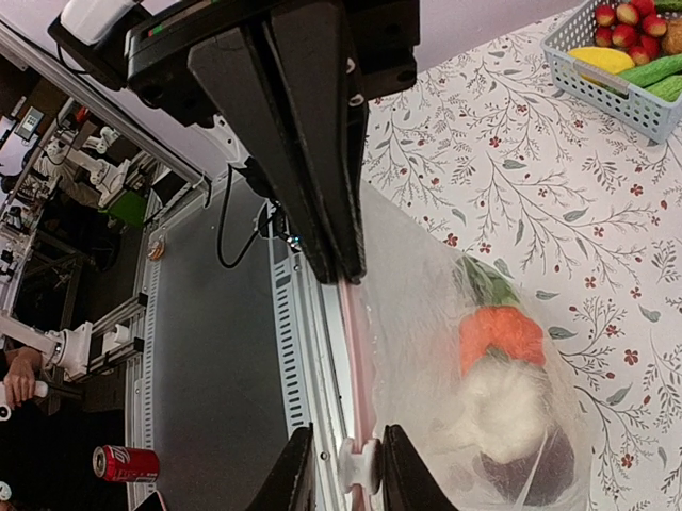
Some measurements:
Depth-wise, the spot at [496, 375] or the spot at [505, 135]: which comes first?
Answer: spot at [496, 375]
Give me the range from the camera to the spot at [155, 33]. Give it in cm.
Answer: 9.2
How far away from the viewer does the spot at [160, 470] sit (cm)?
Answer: 52.3
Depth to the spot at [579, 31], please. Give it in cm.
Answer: 40.0
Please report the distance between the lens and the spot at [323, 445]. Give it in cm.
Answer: 40.7
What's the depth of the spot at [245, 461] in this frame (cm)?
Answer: 45.0
